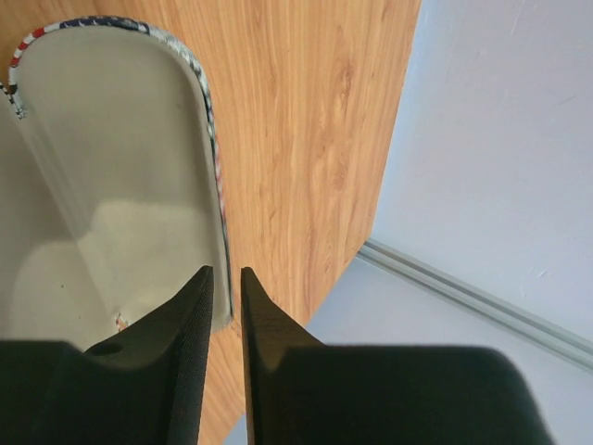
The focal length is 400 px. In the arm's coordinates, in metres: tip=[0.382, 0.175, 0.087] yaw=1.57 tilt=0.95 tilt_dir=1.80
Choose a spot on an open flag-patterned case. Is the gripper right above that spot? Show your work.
Open flag-patterned case: at (83, 185)
Spot straight below the gripper: (108, 208)
Error right in the image ≈ -0.020 m
Error up in the image ≈ 0.031 m
Image right, in the arm's axes = (cos(yaw), sin(yaw)) = (cos(1.57), sin(1.57)) = (0.001, 1.000)
Image up, in the arm's axes = (-sin(yaw), cos(yaw)) = (-1.000, 0.001)
Move = error right × image right + error up × image up = -0.020 × (0.001, 1.000) + 0.031 × (-1.000, 0.001) = (-0.031, -0.020) m
Goal = tip + move = (0.382, 0.175) + (-0.031, -0.020) = (0.351, 0.155) m
Length of the move = √((-0.031)² + (-0.020)²) = 0.037 m
Lined up (within 0.02 m)? 0.037 ≥ 0.02, so no
